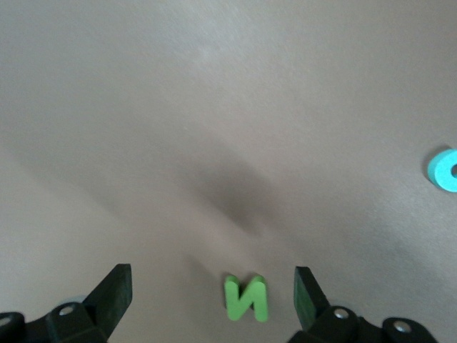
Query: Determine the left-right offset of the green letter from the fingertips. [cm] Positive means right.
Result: 2.8
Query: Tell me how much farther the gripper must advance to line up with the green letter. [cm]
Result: 3.6
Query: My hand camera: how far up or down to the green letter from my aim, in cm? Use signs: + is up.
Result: -2.9
